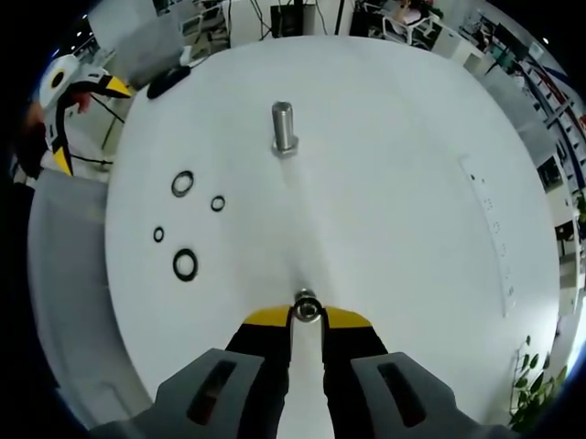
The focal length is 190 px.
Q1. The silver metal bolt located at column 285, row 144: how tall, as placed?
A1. 2.6 in

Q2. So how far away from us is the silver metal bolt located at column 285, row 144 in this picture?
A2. 7.6 in

